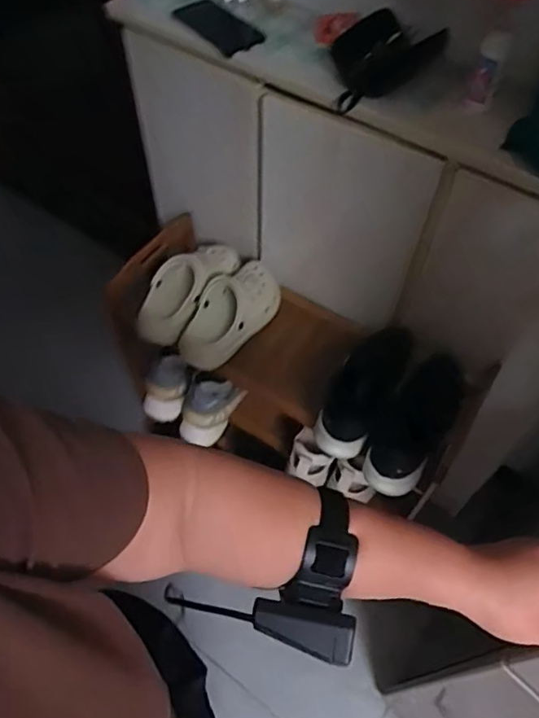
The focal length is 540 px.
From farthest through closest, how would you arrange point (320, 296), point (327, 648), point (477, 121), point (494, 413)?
point (320, 296) → point (494, 413) → point (477, 121) → point (327, 648)

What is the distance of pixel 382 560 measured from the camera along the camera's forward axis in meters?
0.36

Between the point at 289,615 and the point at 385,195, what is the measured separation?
713 mm

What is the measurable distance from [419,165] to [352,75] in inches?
7.27

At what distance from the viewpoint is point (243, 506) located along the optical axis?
14.53 inches

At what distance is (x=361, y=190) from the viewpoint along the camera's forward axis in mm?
886

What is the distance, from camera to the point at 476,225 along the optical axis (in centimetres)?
78.0

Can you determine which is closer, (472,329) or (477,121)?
(477,121)

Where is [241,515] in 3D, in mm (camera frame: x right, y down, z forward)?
(-19, 107, 370)

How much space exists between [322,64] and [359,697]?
3.801ft

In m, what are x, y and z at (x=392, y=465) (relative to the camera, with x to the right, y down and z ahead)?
(0.177, 0.152, 0.777)

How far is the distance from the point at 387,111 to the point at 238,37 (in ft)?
0.78

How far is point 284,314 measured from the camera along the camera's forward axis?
3.368 feet

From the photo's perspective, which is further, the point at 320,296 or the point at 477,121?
the point at 320,296

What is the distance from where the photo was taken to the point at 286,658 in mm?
1165

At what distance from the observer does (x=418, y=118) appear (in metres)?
0.73

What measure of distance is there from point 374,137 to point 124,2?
16.27 inches

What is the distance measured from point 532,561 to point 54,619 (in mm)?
306

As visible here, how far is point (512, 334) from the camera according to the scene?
0.90 meters

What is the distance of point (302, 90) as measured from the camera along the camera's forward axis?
29.41 inches

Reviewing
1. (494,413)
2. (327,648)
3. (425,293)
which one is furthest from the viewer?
(494,413)

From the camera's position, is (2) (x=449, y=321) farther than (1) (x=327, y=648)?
Yes

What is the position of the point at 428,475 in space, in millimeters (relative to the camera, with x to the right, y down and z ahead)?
(234, 172, 797)
